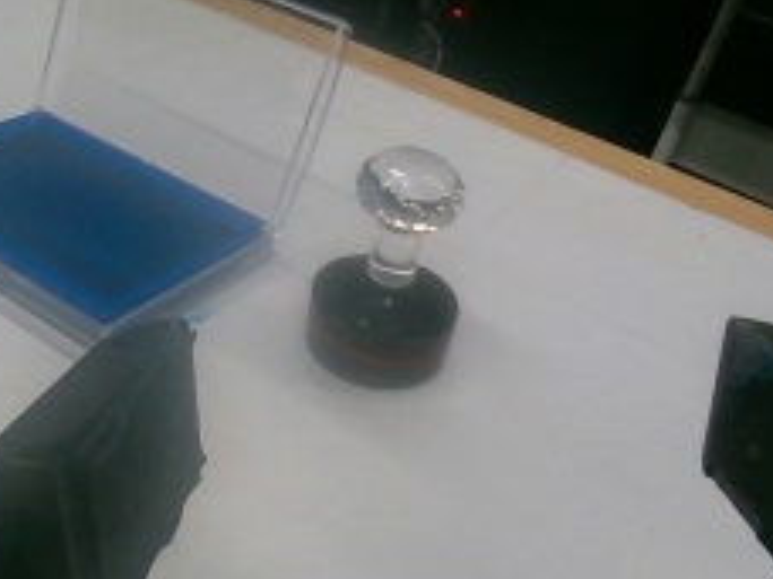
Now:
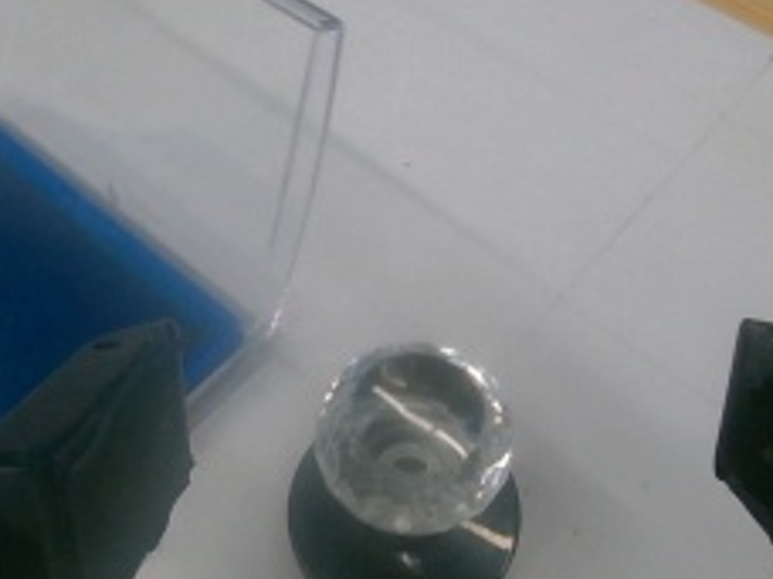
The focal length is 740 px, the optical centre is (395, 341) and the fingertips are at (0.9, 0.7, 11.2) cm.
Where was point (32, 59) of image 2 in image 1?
[102, 84]
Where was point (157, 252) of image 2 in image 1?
[194, 188]
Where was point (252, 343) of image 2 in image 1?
[266, 237]
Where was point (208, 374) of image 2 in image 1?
[234, 250]
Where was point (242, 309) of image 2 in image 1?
[258, 217]
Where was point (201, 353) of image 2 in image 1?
[229, 241]
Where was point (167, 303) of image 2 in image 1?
[202, 214]
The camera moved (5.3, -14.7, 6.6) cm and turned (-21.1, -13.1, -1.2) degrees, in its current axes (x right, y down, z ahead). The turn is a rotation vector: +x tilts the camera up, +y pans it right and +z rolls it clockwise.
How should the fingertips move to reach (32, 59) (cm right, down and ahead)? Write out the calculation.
In image 1: (102, 84)
Lens distortion: small
Without the rotation = (102, 84) rotated by (21.1, 13.1, 1.2) degrees = (252, -258)
Shift in y = -258 - 59 = -317 px
Pixels from centre = -258 - 341 = -599 px
Depth = (focal length * move down - pixels from centre * move ahead) / shift = (740 * (-14.7) - (-599) * 6.6) / (-317) = (-10878 - (-3953.4)) / (-317) = -6924.6 / (-317) = 21.8 cm
Right of the camera = (x - centre x) * depth / focal length = (32 - 395) * 21.8 / 740 = -10.7 cm
Down from the camera = (y - centre y) * depth / focal length = (59 - 341) * 21.8 / 740 = -8.3 cm
Offset = (right, down, depth) - fingertips = (-10.7, -8.3, 21.8) - (0.9, 0.7, 11.2) = (-11.6, -9.0, 10.6) cm
Between the fingers? no
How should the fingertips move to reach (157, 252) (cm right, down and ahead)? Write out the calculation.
In image 1: (194, 188)
Lens distortion: small
Without the rotation = (194, 188) rotated by (21.1, 13.1, 1.2) degrees = (359, -127)
Shift in y = -127 - 252 = -379 px
Pixels from centre = -127 - 341 = -468 px
Depth = (focal length * move down - pixels from centre * move ahead) / shift = (740 * (-14.7) - (-468) * 6.6) / (-379) = (-10878 - (-3088.8)) / (-379) = -7789.2 / (-379) = 20.6 cm
Right of the camera = (x - centre x) * depth / focal length = (157 - 395) * 20.6 / 740 = -6.6 cm
Down from the camera = (y - centre y) * depth / focal length = (252 - 341) * 20.6 / 740 = -2.5 cm
Offset = (right, down, depth) - fingertips = (-6.6, -2.5, 20.6) - (0.9, 0.7, 11.2) = (-7.5, -3.2, 9.4) cm
Between the fingers? no
